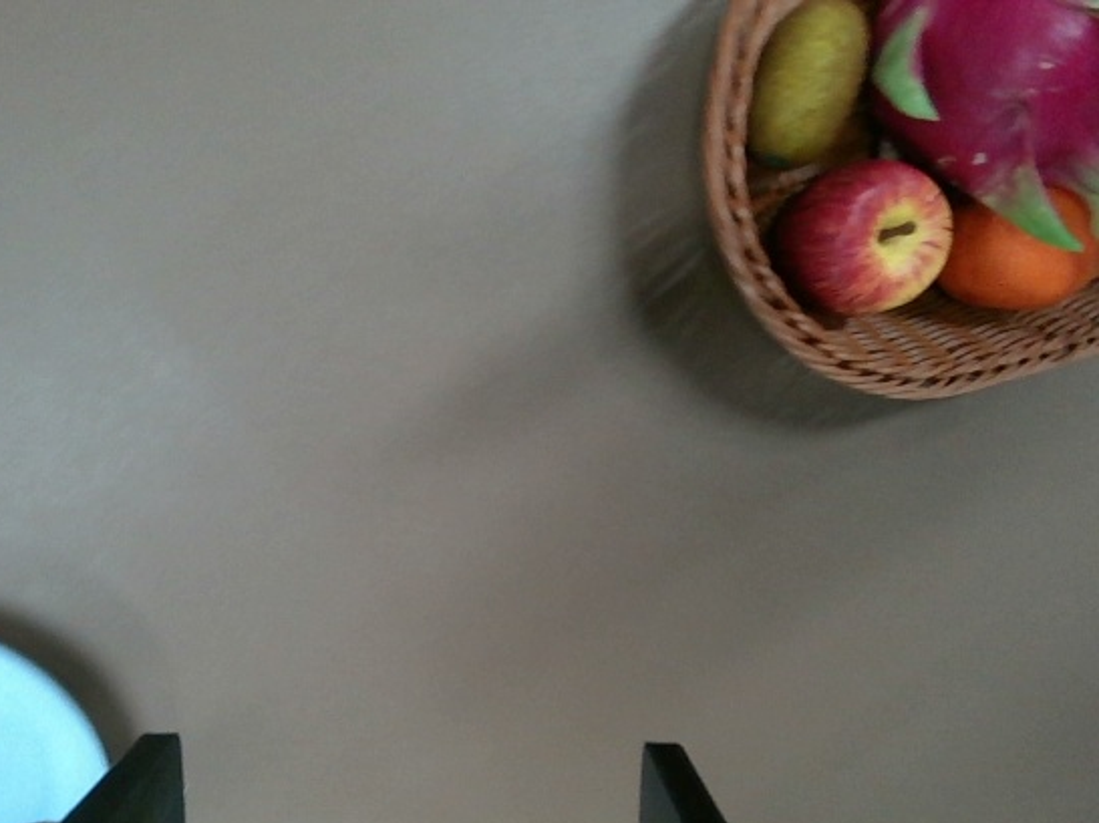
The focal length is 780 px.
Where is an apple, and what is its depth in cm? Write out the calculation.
Position in the image: (864, 236)
Edge pixels: (862, 161), (862, 312)
Size in the image = 312 - 161 = 151 px
Actual size ≈ 6.6 cm
Depth = focal length * actual size / size in the image = 780 * 6.6 / 151 = 34.1 cm
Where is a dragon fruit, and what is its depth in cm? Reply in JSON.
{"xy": [985, 85], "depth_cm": 31.7}
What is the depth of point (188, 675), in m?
0.42
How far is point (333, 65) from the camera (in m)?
0.36
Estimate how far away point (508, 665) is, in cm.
44.6
